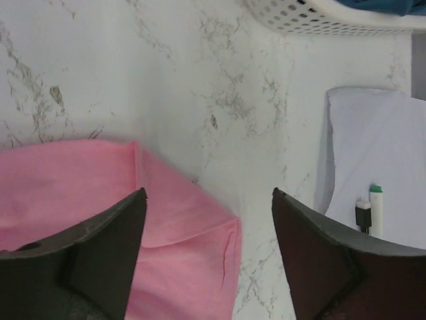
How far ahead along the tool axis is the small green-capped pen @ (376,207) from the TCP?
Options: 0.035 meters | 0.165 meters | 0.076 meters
0.076 meters
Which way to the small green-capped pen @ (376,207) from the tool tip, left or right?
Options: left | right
right
